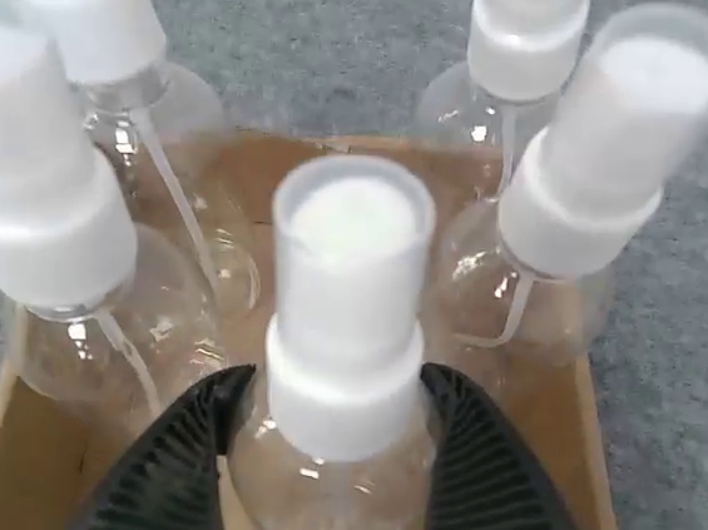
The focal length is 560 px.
**Question:** What margin of depth does the spot at (355, 113) have over the spot at (702, 493)? Round it. Spell it out.
**Answer:** nine centimetres

**Question:** What margin of depth does the spot at (231, 21) have over the spot at (664, 222)? Round it. Spell it out.
**Answer:** seven centimetres

**Question:** What margin of depth does the spot at (234, 79) have over the spot at (688, 218)? Round it. Spell it out.
**Answer:** five centimetres

**Question:** Estimate the distance from the camera to the spot at (406, 94). Round it. Spell it out.
**Answer:** twenty-eight centimetres

**Question:** What is the distance between the spot at (688, 218) and the spot at (406, 94), measured point to point? Round it. Spell it out.
**Answer:** fourteen centimetres

**Question:** Measure the straight-line distance from the spot at (234, 79) to the spot at (664, 222). Round it. Spell it out.
**Answer:** twenty-one centimetres

